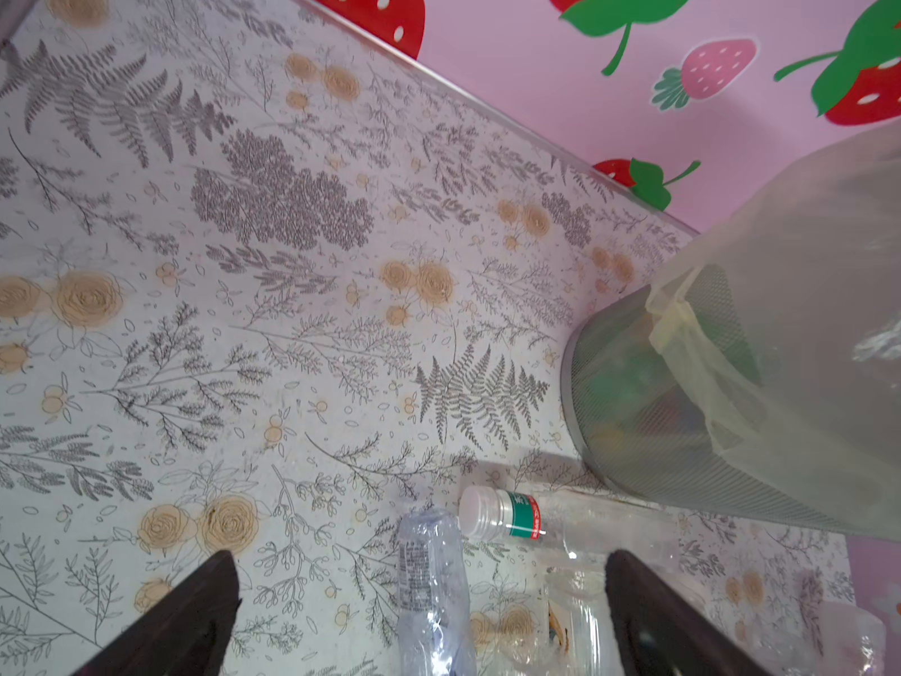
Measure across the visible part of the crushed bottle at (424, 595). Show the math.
Actual size ~ 5.2 cm
Edge pixels: (397, 598), (468, 591)
Apparent size = sqrt((468 - 397)**2 + (598 - 591)**2) = 71 px
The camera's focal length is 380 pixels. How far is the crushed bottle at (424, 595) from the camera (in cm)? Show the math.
Distance from the camera = focal length * actual size / apparent size = 380 * 5.2 / 71 = 27.8 cm
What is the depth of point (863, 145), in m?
0.214
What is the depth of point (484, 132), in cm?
45.9
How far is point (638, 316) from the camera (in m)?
0.343
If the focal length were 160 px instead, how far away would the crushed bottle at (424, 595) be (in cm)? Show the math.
Distance from the camera = focal length * actual size / apparent size = 160 * 5.2 / 71 = 11.7 cm
